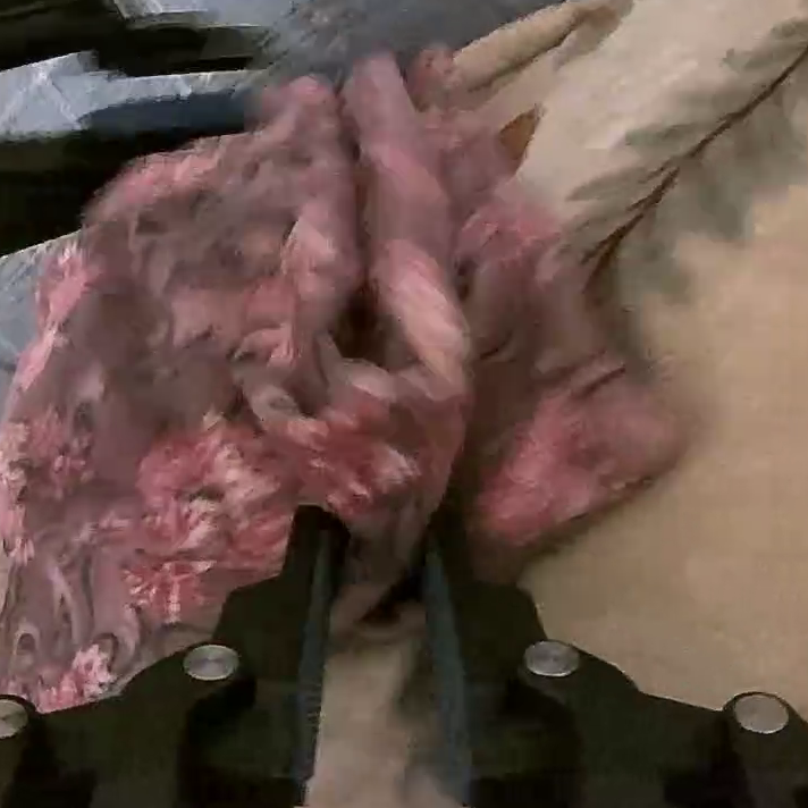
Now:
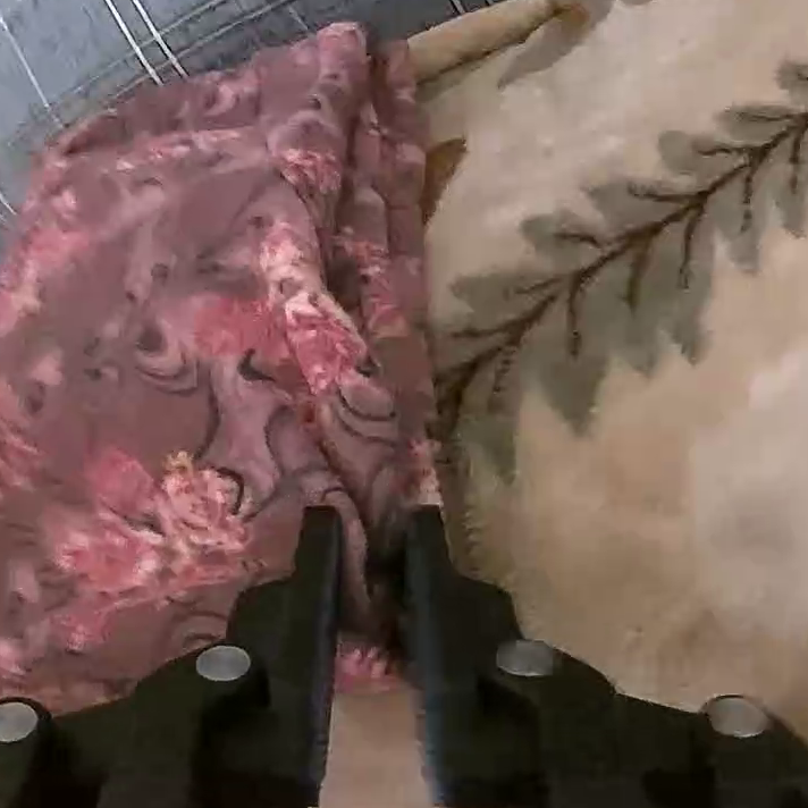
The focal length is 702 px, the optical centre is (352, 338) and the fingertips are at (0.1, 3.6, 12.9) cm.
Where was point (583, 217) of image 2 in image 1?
[683, 129]
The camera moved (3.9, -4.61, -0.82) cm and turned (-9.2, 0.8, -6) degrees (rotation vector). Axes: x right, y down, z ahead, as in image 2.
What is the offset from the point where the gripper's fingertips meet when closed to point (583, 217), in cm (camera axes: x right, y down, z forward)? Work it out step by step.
Same point in image 1: (683, 129)
Lens distortion: too large to triangulate
Estimated depth ≈ 17.1 cm
Right of the camera ≈ 5.9 cm
Down from the camera ≈ -3.1 cm
Offset = (right, down, depth) - fingertips = (5.9, -3.1, 17.1) - (0.1, 3.6, 12.9) = (5.8, -6.7, 4.2) cm
Is that point where the fingertips would close? no
